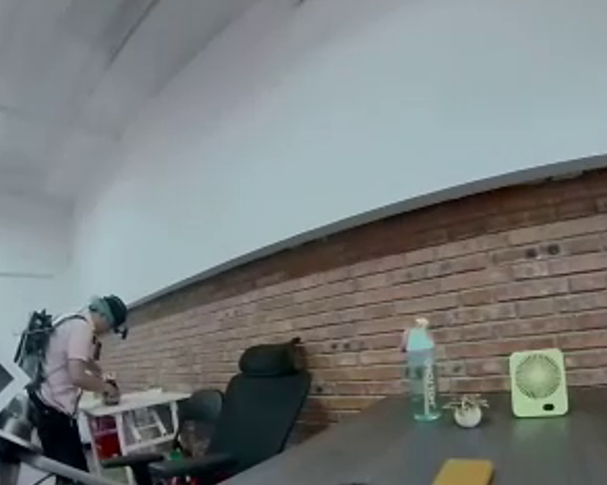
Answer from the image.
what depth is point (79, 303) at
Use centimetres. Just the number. 326.1
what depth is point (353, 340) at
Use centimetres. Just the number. 117.1
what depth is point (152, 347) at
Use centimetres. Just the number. 223.0
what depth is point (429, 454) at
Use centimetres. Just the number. 45.4
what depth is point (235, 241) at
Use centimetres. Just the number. 152.6
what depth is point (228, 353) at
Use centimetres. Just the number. 163.3
